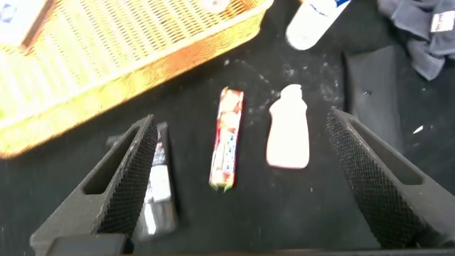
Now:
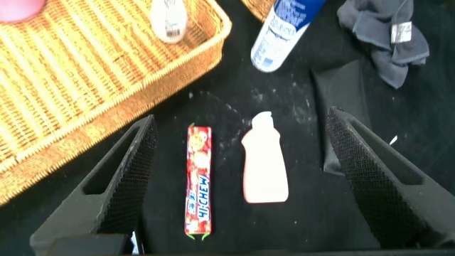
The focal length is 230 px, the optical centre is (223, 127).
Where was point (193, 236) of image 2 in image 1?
[216, 184]
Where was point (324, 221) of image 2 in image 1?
[338, 193]
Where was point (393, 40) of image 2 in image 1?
[433, 30]
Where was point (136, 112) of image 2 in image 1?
[177, 70]
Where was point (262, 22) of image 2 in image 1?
[301, 2]
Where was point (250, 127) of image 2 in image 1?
[279, 98]
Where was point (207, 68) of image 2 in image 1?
[245, 39]
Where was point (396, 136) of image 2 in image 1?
[422, 126]
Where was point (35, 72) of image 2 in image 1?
[91, 27]
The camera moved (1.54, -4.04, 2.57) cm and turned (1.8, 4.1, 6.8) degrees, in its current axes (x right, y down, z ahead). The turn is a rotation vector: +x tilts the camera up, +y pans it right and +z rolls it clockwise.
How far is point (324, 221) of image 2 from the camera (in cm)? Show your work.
Same point in image 1: (338, 193)
Lens distortion: small
Corrected for the turn = (338, 193) rotated by (-1.8, -4.1, -6.8) degrees = (326, 186)
Disparity in y = 186 - 221 = -35 px
Pixels from centre = 186 - 127 = 59 px
Depth = (focal length · move down - pixels from centre · move ahead) / disparity = (230 · (-4.04) - 59 · 2.57) / (-35) = (-929.2 - 151.63) / (-35) = -1080.83 / (-35) = 30.9 cm
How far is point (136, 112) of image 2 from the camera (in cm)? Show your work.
Same point in image 1: (177, 70)
Lens distortion: small
Corrected for the turn = (177, 70) rotated by (-1.8, -4.1, -6.8) degrees = (154, 84)
Disparity in y = 84 - 112 = -28 px
Pixels from centre = 84 - 127 = -43 px
Depth = (focal length · move down - pixels from centre · move ahead) / disparity = (230 · (-4.04) - (-43) · 2.57) / (-28) = (-929.2 - (-110.51)) / (-28) = -818.69 / (-28) = 29.2 cm
